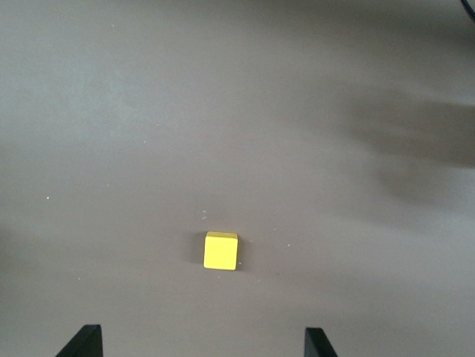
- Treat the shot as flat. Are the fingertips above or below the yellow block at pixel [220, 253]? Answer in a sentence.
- In the shot, the fingertips are below the yellow block at pixel [220, 253].
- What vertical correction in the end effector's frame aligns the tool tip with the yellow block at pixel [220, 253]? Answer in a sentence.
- The gripper's vertical error to the yellow block at pixel [220, 253], expressed in its own frame, is 5.1 cm down.
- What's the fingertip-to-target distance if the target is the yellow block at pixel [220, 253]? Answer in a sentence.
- The distance from the fingertips to the yellow block at pixel [220, 253] is 37.1 cm.
